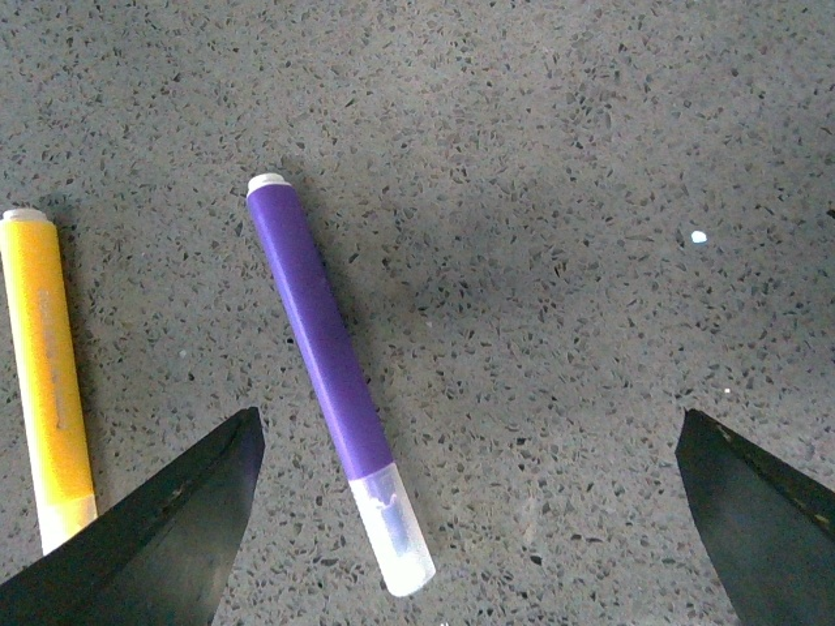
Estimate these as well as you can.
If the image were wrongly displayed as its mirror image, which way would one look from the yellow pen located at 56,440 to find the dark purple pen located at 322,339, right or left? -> left
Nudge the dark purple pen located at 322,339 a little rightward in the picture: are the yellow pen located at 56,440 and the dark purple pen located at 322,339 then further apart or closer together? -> further apart
